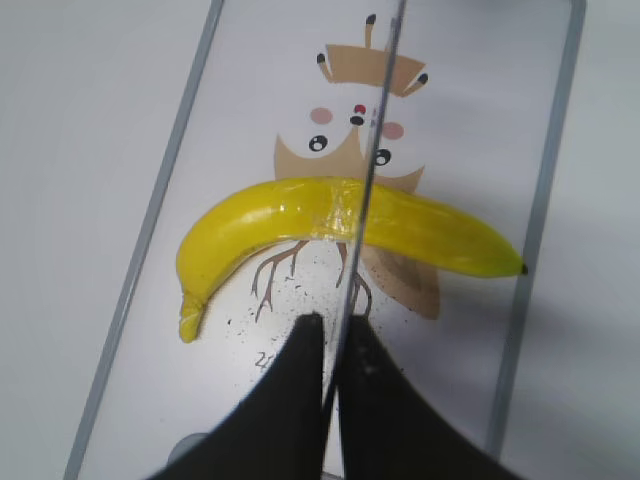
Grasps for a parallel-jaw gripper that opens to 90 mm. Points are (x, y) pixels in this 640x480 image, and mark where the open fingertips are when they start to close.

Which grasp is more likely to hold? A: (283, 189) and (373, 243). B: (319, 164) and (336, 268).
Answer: B

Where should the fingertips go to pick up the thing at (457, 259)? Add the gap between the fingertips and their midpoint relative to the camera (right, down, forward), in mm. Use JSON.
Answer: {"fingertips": [[314, 163], [336, 271]], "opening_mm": 62, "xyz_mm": [1, -5, 274]}

